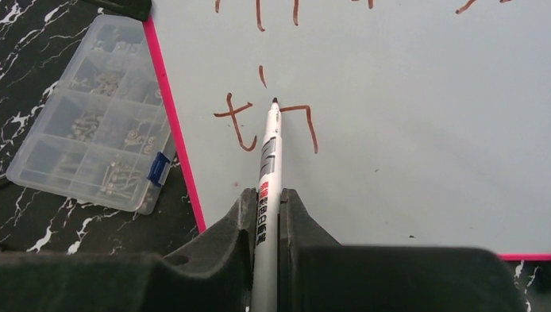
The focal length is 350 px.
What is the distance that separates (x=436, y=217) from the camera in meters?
0.243

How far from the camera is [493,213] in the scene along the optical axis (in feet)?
0.771

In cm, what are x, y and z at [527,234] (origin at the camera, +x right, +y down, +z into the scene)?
(18.4, 5.7, 24.2)

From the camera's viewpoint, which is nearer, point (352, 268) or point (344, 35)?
point (352, 268)

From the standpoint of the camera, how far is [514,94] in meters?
0.189

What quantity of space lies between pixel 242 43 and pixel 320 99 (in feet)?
0.180

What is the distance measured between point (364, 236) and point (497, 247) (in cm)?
10.0

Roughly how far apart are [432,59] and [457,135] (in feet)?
0.172

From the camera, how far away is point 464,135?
0.206m

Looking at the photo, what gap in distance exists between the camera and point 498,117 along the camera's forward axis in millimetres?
197

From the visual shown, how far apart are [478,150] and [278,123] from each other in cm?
13.0

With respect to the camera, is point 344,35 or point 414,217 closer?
point 344,35

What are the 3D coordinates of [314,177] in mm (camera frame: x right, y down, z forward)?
(27, 15, 235)

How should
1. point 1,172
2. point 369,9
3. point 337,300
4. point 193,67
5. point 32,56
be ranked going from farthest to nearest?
point 32,56
point 1,172
point 193,67
point 369,9
point 337,300

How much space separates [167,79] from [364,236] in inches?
6.97

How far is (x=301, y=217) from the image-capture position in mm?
105

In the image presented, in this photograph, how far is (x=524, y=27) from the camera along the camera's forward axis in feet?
0.560

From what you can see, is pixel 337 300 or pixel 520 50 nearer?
pixel 337 300

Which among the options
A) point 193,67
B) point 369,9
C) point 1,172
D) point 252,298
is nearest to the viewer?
point 252,298

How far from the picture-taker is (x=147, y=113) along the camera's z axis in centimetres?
33.3

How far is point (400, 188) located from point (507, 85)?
89 millimetres

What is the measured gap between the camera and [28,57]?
17.10 inches

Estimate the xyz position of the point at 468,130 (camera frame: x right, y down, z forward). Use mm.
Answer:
(118, -16, 204)
